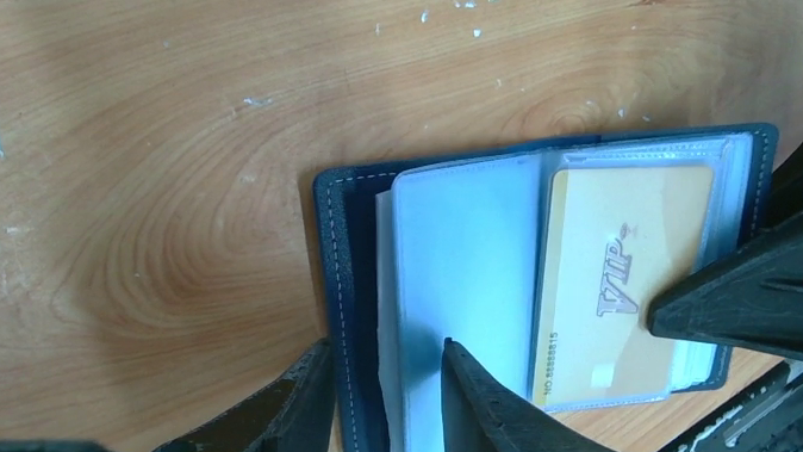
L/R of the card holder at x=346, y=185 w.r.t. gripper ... left
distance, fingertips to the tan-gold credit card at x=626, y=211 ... 9.0 cm
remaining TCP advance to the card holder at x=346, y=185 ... 2.9 cm
